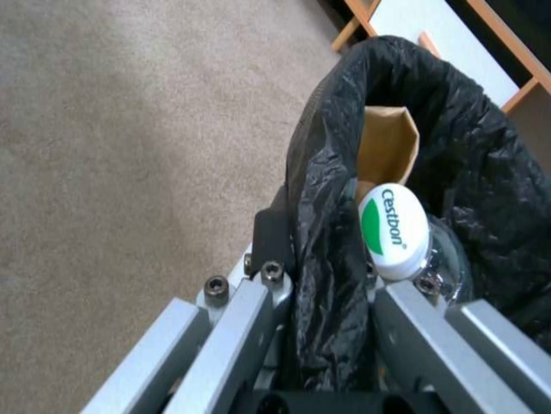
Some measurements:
**Out of the spot at pixel 351,140 and the spot at pixel 61,20, which is closer in?**
the spot at pixel 351,140

**Out of the spot at pixel 46,374 and the spot at pixel 516,247, which is closer in?**
the spot at pixel 516,247

**Out of the spot at pixel 422,71 and the spot at pixel 165,153, which is closer in?**
the spot at pixel 422,71

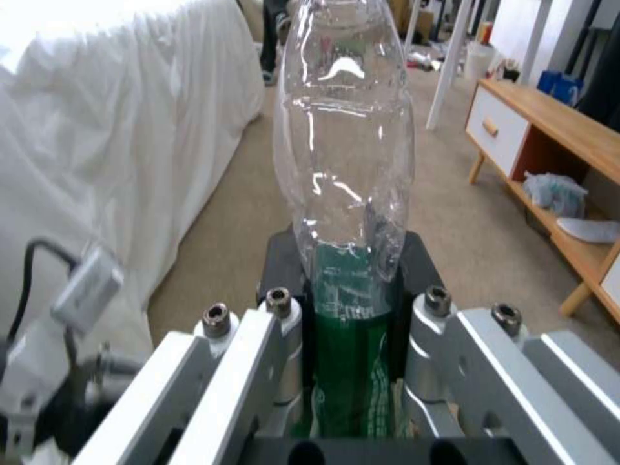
**Out of the spot at pixel 513,107 and the spot at pixel 566,301, which is closer in?**
the spot at pixel 566,301

**Out of the spot at pixel 69,442 and the spot at pixel 572,86, which is closer in?**
the spot at pixel 69,442

**Out of the spot at pixel 203,19 and the spot at pixel 88,49, which is closer in?**
the spot at pixel 88,49

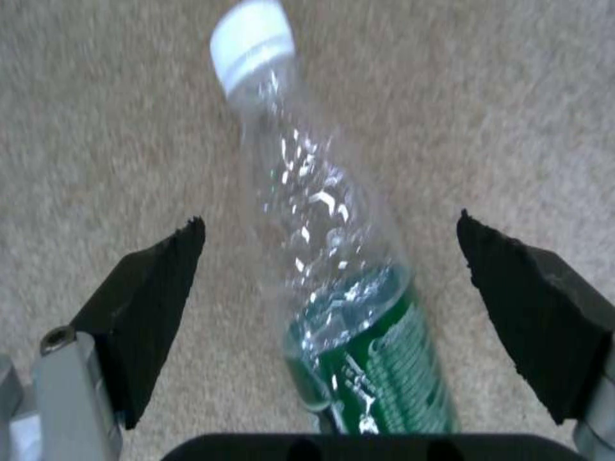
**Out of the spot at pixel 364,27 and the spot at pixel 348,383, which is closer in?**
the spot at pixel 348,383

**Out of the spot at pixel 412,410 and the spot at pixel 469,31, which is closer in?**
the spot at pixel 412,410

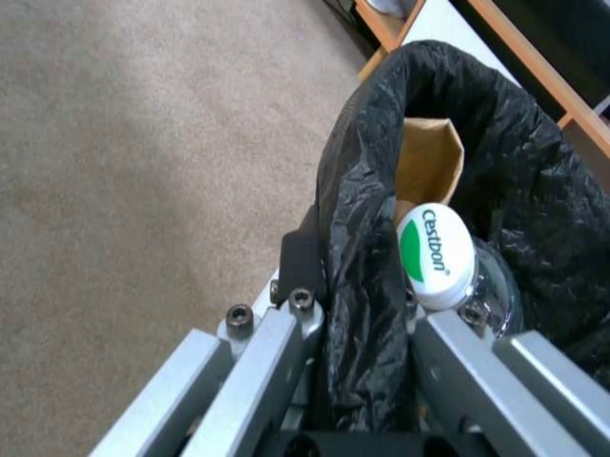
**Out of the spot at pixel 609,261 and the spot at pixel 101,33, which is closer in?**
the spot at pixel 609,261

**Out of the spot at pixel 133,99 and the spot at pixel 100,426, which is closer in?**
the spot at pixel 100,426

